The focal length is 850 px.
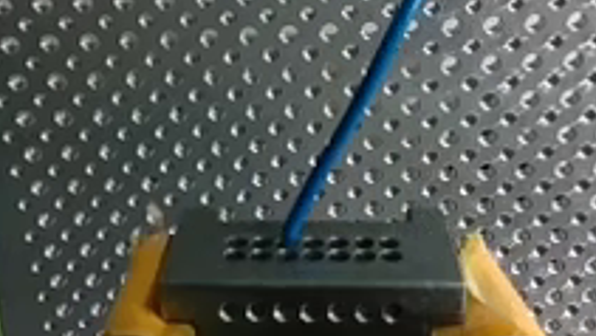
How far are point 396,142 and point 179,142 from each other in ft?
0.375

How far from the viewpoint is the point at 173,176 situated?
456 mm

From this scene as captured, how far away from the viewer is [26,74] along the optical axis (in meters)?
0.433

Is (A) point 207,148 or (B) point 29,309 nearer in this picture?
(A) point 207,148

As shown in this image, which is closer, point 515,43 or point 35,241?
point 515,43

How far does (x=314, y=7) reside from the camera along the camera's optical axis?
1.354 feet

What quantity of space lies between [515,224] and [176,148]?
7.40 inches

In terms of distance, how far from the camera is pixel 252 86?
0.432 meters

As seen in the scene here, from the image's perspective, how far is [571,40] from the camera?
41.7 centimetres

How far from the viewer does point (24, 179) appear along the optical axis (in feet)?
1.506

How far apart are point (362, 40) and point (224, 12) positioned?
70mm

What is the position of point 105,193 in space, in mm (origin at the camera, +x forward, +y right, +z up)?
(462, -104, -14)

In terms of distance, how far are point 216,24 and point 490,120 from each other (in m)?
0.148

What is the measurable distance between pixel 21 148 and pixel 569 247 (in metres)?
0.301

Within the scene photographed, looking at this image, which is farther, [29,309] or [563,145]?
[29,309]

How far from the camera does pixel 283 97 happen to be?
17.08 inches

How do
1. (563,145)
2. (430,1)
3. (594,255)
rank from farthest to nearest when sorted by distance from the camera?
(594,255)
(563,145)
(430,1)

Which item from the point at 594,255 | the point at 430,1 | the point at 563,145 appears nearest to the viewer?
the point at 430,1

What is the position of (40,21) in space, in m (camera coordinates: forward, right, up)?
(0.420, -0.127, 0.073)

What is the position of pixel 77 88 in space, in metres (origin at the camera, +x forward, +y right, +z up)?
(0.435, -0.113, 0.041)

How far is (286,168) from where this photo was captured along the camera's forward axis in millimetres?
452

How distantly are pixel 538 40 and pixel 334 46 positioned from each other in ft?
0.328

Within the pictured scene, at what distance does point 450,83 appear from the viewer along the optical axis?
0.428 meters
